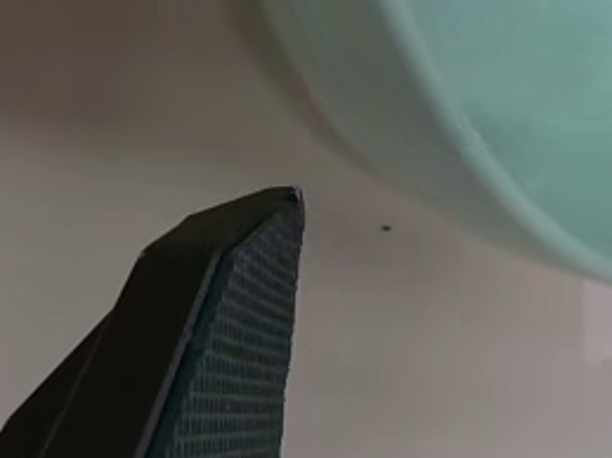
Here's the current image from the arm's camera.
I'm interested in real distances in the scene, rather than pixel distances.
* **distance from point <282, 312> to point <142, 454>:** 3.3cm
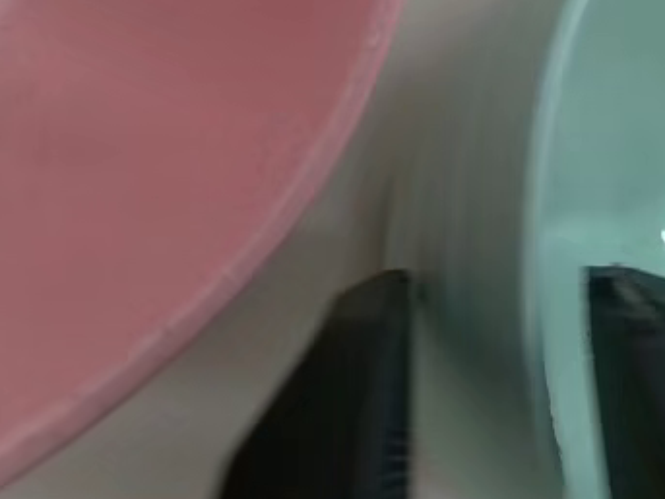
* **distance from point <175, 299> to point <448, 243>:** 3.7cm
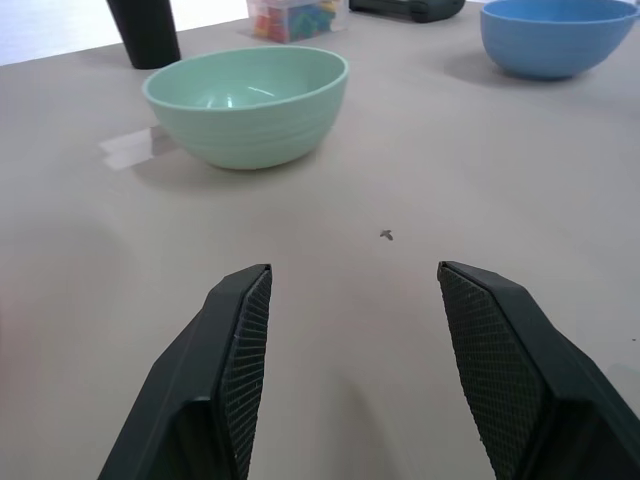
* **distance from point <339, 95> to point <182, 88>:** 13.0cm
